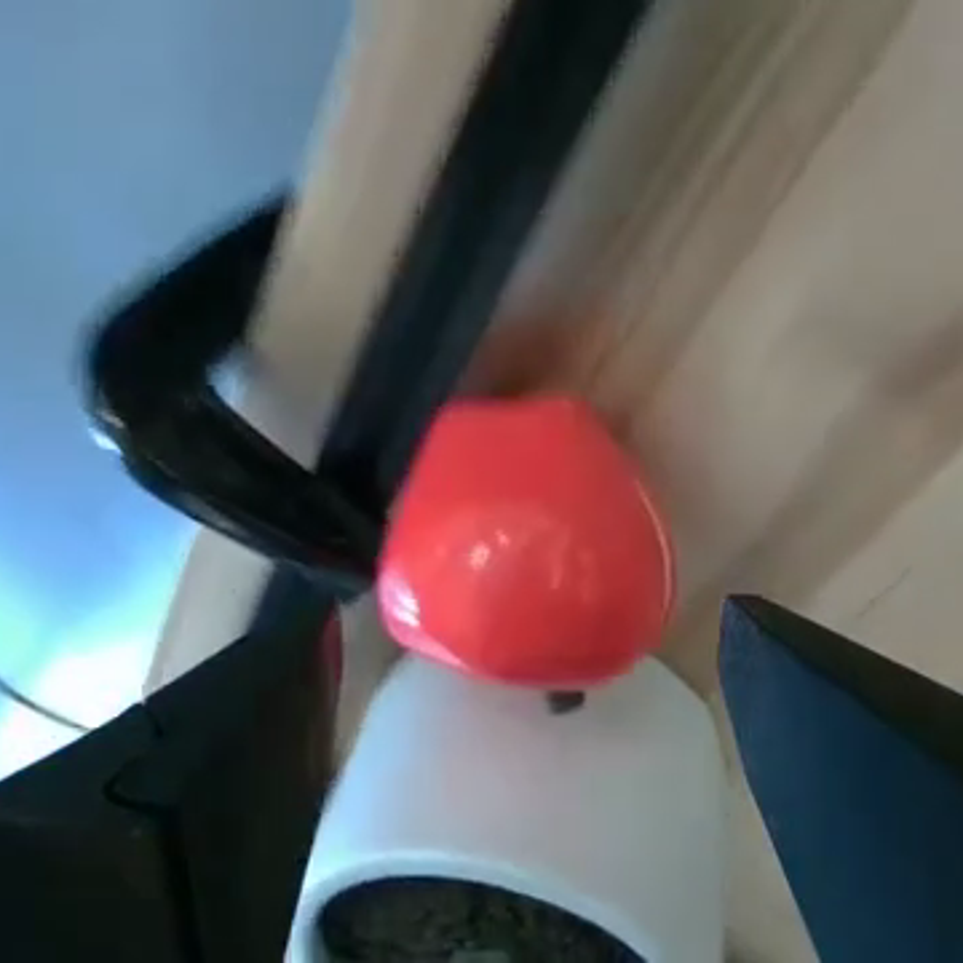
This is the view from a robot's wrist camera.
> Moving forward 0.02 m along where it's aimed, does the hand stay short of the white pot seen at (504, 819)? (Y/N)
Y
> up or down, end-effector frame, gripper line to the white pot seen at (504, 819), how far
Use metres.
0.064 down
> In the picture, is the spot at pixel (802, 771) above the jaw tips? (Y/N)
N
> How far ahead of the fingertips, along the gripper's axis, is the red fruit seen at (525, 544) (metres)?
0.046
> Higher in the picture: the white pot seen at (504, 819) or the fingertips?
the fingertips
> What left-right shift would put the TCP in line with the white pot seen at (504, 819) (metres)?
0.004 to the left
